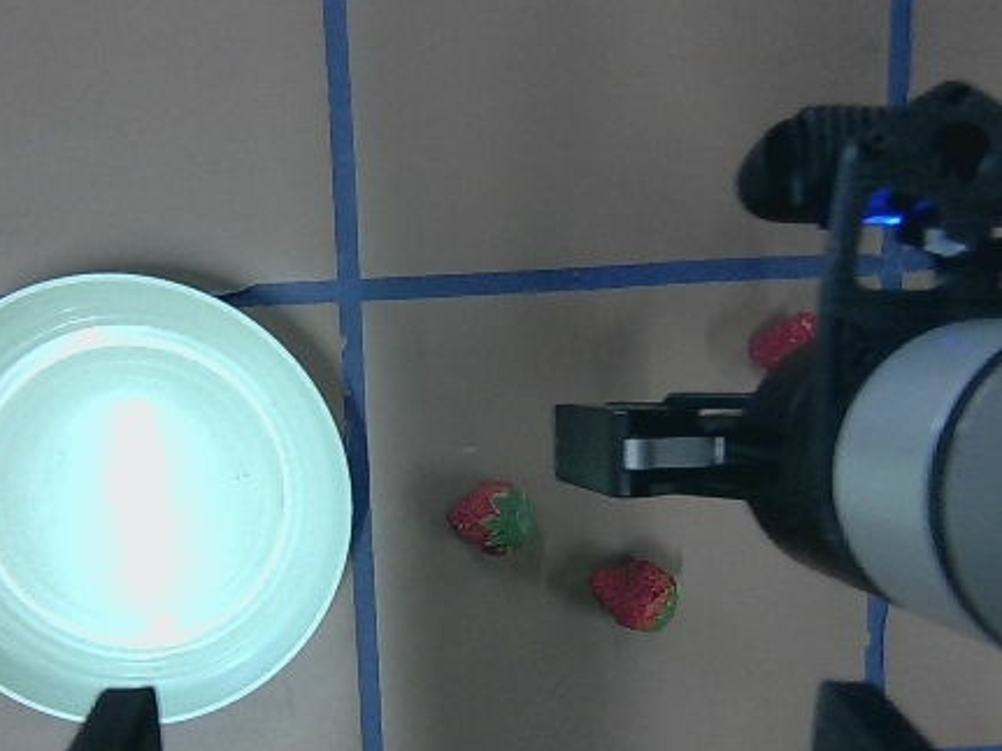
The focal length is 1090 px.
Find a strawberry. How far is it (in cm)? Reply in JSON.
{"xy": [638, 594], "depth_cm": 47.6}
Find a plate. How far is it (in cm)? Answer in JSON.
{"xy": [117, 501], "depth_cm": 48.1}
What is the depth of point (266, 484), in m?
0.481
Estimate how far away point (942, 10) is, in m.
0.457
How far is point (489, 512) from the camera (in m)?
0.462
